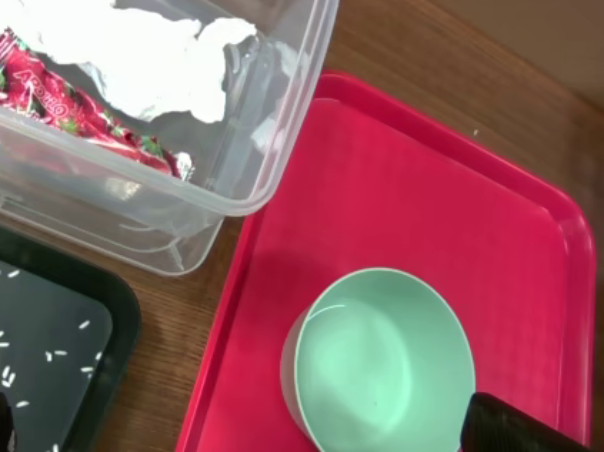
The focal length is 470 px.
Q: where's the red wrapper from the tool tip, lateral vertical and depth
A: 12.8 centimetres to the left; 4.8 centimetres up; 19.6 centimetres forward.
Q: how far left-right is the pale green bowl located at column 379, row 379 relative to the hand
A: 9.0 centimetres to the right.
Q: Is 40 centimetres more than the distance from the fingertips to the black tray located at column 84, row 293?
A: Yes.
Q: Moving forward 20 centimetres along where it's aimed, does the hand stay short of the pale green bowl?
A: No.
